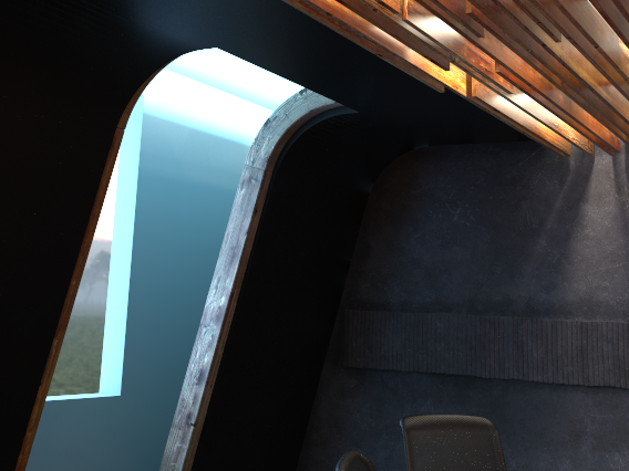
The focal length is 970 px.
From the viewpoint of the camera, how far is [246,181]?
6.85 metres

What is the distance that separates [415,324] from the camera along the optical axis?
7.92 meters

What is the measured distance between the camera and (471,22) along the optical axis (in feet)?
13.5

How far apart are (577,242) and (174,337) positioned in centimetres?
316

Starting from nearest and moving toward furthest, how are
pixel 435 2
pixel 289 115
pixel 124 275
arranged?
1. pixel 435 2
2. pixel 289 115
3. pixel 124 275

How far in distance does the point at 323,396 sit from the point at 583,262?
2364 mm

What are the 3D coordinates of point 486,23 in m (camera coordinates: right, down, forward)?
(0.73, -0.89, 4.08)

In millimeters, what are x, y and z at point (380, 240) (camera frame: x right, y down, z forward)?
(537, 31, 8146)

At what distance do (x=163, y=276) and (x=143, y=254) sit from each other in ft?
1.02

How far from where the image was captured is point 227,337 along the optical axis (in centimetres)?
694

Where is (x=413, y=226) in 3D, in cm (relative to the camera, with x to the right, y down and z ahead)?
(80, -8, 802)

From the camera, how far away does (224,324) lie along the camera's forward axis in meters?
6.86

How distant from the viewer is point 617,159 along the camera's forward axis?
7.31 metres

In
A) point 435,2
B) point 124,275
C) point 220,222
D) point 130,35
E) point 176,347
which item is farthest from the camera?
point 220,222

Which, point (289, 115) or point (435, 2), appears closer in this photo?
point (435, 2)

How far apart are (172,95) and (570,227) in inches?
128

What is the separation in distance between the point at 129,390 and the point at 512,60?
3987 millimetres

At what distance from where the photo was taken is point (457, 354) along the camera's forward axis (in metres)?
7.75

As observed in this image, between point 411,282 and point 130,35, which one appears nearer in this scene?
point 130,35

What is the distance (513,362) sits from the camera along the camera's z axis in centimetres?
755

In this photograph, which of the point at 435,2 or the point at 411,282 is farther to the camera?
the point at 411,282

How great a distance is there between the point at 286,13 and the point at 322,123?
2.40m

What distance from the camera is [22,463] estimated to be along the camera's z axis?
18.0 ft
